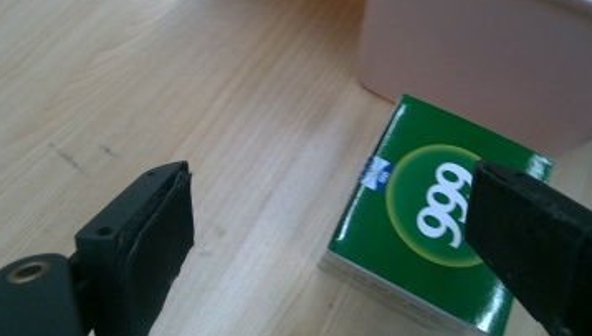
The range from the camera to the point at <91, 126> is 10.1 in.
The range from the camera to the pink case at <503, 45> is 6.9 in.
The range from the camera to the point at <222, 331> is 8.3 in.
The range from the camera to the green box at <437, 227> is 6.0 in.
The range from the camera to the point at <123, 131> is 10.0 in.
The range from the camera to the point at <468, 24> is 7.0 in.
